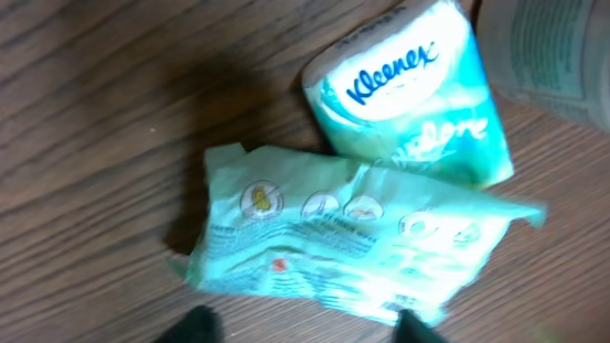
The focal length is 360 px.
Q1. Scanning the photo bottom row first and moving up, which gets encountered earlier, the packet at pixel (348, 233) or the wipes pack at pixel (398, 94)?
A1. The packet.

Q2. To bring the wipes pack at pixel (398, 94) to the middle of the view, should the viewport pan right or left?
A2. Right.

